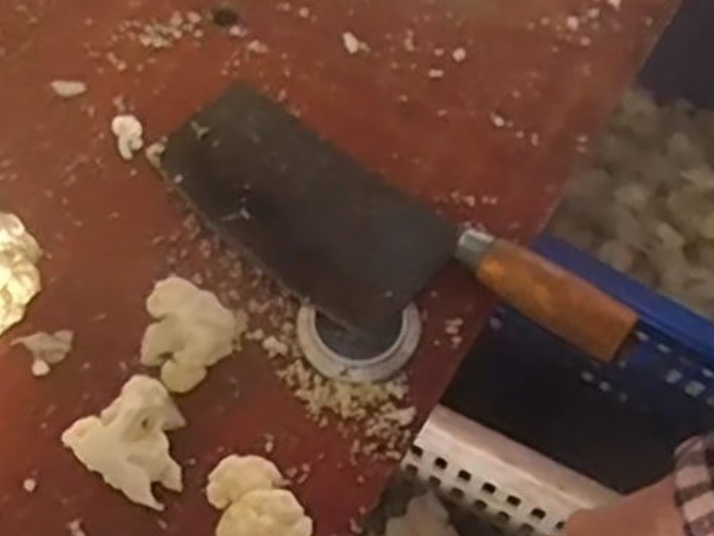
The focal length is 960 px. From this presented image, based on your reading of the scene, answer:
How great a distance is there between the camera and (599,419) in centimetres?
77.3

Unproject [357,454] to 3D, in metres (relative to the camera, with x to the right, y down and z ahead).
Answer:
(0.000, 0.093, 0.476)

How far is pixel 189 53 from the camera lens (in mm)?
586

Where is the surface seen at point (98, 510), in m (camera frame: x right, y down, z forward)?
(-0.123, 0.115, 0.458)

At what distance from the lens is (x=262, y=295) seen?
0.511 metres

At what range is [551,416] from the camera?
79.4 centimetres

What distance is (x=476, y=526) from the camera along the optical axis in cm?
64.0

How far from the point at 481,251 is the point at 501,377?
310 mm

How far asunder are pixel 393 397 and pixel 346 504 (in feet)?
0.193

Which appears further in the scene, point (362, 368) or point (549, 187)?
point (549, 187)

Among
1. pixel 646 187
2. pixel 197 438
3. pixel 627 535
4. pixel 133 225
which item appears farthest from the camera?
pixel 646 187

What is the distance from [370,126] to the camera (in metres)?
0.566

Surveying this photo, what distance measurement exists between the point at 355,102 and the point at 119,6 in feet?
0.537

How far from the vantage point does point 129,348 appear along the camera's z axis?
498 millimetres

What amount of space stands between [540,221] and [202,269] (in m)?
0.189

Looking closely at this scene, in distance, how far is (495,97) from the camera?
1.912 ft

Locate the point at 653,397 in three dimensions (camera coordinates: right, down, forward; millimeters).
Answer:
(223, 98, 721)

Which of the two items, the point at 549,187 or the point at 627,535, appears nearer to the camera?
the point at 627,535

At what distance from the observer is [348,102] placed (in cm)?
57.3

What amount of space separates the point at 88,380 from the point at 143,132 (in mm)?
151

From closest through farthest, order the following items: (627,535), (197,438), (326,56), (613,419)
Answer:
(627,535), (197,438), (326,56), (613,419)

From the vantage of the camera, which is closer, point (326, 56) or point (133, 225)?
point (133, 225)

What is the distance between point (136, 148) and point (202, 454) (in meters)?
0.186
